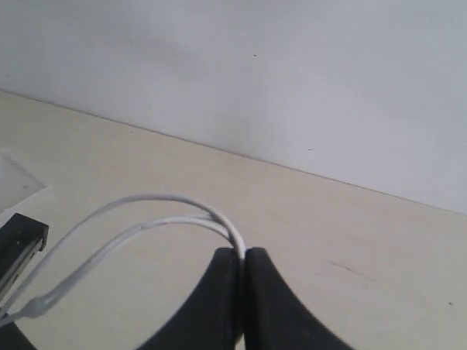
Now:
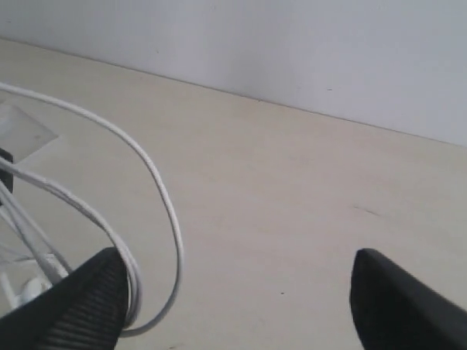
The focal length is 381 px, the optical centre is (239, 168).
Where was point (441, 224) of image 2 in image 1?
[416, 282]
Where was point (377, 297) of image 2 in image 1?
on the gripper
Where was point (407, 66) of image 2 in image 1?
[380, 131]
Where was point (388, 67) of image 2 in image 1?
[362, 132]
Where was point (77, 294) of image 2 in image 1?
on the gripper
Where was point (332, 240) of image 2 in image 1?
[312, 296]
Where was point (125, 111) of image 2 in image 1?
[115, 163]
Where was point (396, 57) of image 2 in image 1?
[370, 124]
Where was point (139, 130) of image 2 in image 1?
[127, 182]
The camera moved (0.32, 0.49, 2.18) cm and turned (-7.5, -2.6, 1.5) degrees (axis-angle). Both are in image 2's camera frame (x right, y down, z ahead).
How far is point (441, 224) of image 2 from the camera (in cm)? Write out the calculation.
Same point in image 1: (416, 282)
Lens distortion: small
Corrected for the turn = (416, 282) rotated by (7.5, 2.6, -1.5) degrees = (434, 227)
Shift in x = 434 - 441 = -7 px, too small to triangulate
Estimated depth: about 44.0 cm
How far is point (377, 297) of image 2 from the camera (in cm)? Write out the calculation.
Same point in image 1: it moves with the camera, so can't triangulate
Estimated depth: about 10.0 cm
